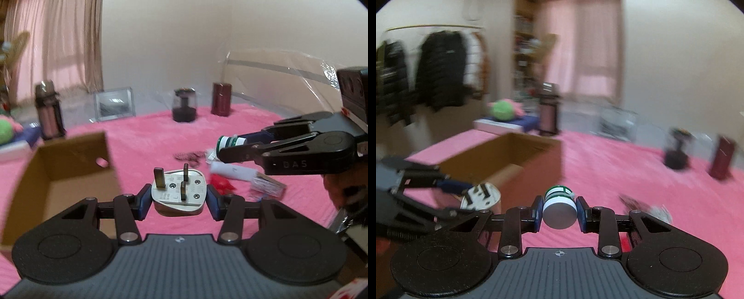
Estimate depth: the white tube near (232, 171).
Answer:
The camera is 43.9 centimetres from the white tube near (232, 171).
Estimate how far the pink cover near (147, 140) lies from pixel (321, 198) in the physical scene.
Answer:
Roughly 62.9 centimetres in a straight line.
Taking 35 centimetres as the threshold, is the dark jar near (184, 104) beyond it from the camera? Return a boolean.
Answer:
True
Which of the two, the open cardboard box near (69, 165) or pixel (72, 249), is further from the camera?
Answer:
The open cardboard box near (69, 165) is deeper.
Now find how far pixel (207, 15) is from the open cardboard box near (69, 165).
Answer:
Best guess: 180.1 centimetres.
